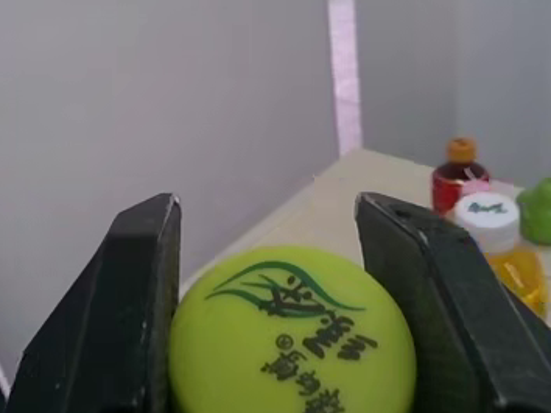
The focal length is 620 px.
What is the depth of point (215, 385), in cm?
7.0
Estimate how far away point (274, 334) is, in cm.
7.3
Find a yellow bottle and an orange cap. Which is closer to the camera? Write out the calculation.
Yellow bottle: at (293, 354), depth ≈ 7.1 cm
Orange cap: at (461, 148), depth ≈ 63.8 cm
Compare the depths: 7.1 < 63.8
Closer to the camera: yellow bottle
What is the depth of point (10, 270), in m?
0.74
